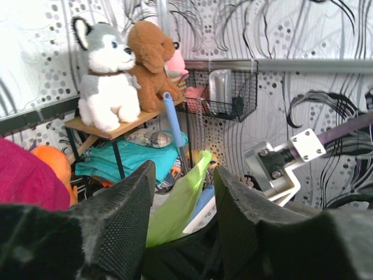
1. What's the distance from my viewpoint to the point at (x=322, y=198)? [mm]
777 mm
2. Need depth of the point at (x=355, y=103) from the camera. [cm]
60.7 cm
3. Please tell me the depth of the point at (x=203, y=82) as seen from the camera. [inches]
34.0 in
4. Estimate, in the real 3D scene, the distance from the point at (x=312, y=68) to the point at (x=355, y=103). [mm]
146 mm
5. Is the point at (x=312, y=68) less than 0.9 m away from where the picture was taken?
Yes
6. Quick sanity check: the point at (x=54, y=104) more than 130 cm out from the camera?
No
